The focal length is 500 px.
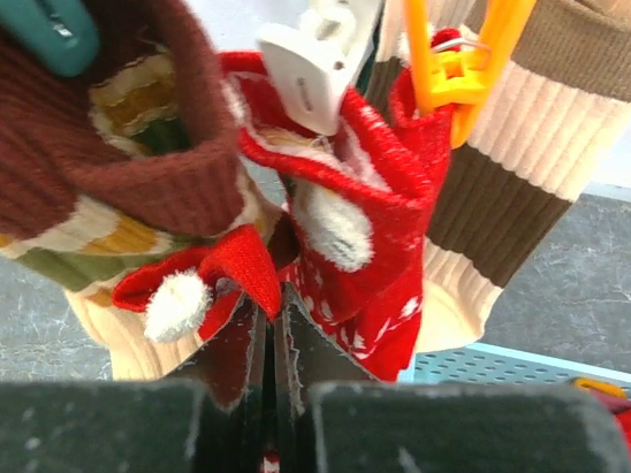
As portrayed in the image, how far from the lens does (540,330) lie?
45.6 cm

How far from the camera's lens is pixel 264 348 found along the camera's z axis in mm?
95

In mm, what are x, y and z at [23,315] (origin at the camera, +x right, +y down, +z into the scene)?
(-243, 66, 396)

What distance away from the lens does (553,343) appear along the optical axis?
452 mm

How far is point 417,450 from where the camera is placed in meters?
0.032

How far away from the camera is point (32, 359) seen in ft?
1.248

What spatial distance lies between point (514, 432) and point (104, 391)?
0.027 meters

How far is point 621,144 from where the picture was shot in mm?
512

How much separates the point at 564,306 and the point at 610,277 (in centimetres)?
6.2

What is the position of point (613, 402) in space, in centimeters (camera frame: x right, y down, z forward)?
(20.5, 11.5, 35.9)

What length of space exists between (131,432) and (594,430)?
0.030 metres

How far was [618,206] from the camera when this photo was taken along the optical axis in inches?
21.17

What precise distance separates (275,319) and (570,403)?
82mm

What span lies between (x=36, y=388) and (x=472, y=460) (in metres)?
0.029

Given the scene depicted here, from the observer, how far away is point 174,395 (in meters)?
0.033

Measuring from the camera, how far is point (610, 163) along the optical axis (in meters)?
0.537

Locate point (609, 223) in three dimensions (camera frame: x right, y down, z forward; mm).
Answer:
(296, -13, 525)
